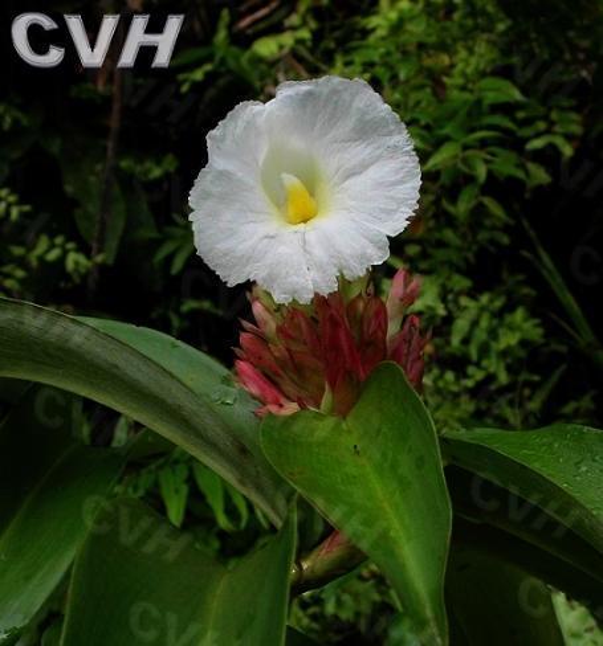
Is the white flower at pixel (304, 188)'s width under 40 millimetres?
No.
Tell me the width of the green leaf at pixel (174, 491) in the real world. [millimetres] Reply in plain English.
Looks like 14 millimetres.
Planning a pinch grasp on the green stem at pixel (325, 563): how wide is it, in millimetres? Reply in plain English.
Probably around 11 millimetres.
